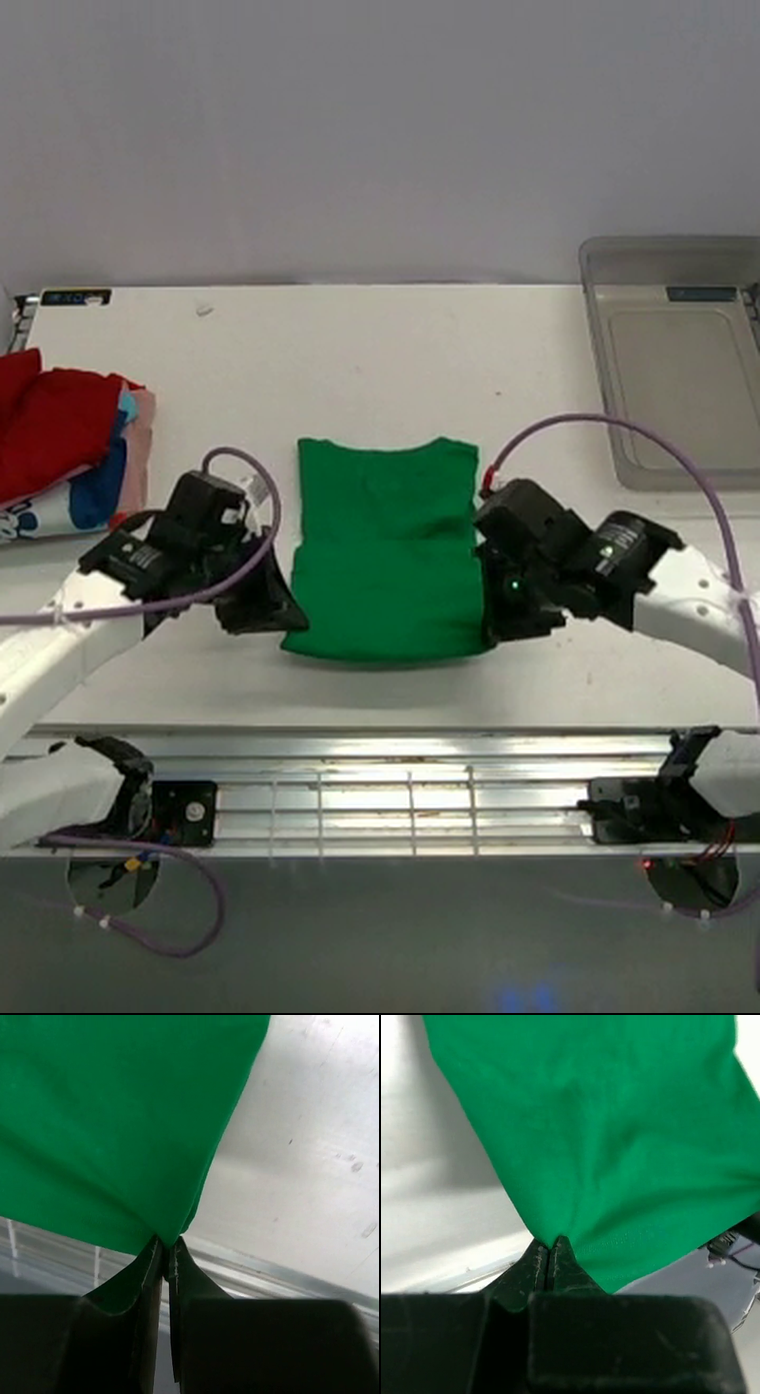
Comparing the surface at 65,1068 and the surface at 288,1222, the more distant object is the surface at 288,1222.
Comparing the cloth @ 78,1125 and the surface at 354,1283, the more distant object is the surface at 354,1283.
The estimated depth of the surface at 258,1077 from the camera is twenty centimetres.
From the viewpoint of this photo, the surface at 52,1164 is twenty-one centimetres away.
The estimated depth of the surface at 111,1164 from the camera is twenty-two centimetres.
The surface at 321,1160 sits twenty-two centimetres from the camera.
